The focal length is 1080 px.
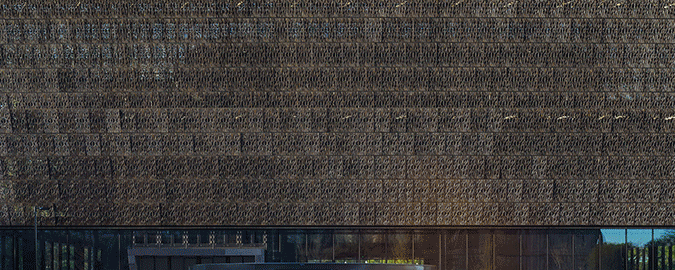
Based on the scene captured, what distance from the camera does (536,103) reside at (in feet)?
228

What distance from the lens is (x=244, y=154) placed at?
72.9m

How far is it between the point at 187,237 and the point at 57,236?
902cm

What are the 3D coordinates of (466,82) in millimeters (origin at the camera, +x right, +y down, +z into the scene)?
(8413, -3431, 69734)

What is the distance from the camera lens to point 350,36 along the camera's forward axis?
7023cm

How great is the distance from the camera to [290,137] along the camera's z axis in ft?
236

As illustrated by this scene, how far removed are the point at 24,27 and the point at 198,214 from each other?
1676 centimetres

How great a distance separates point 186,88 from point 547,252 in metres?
26.5

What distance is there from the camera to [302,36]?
2778 inches

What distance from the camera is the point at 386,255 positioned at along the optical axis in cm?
7448

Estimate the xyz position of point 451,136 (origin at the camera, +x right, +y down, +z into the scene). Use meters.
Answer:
(7.55, 0.14, 70.98)

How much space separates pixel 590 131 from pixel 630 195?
5427mm

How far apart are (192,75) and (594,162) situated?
2720cm

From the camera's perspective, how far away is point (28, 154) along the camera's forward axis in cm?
7471

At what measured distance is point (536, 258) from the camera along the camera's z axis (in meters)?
72.8

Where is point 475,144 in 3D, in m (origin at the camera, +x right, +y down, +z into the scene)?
(9.15, 0.67, 71.03)

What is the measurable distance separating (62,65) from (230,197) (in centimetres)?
1402

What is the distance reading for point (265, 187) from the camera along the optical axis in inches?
2896
